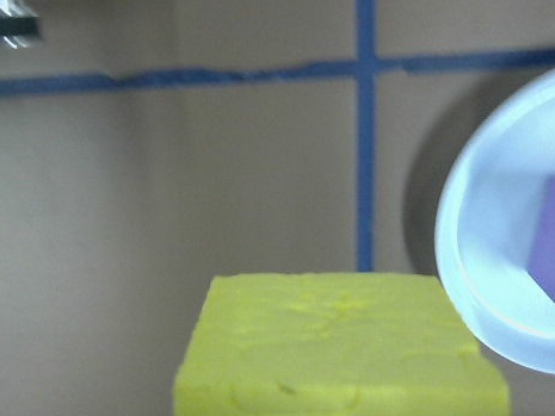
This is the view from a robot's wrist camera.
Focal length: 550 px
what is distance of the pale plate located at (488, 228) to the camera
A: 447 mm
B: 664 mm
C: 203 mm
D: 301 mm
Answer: D
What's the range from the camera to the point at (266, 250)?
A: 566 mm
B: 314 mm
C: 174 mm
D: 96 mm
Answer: B
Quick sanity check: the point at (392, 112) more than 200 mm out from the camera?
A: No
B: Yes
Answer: B
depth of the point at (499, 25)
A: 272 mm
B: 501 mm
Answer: A
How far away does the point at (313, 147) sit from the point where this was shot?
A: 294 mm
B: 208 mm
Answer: A
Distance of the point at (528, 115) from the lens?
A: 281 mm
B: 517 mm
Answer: A
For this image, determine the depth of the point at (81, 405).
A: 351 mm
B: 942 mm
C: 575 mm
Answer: A
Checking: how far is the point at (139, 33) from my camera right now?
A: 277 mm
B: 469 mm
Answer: A
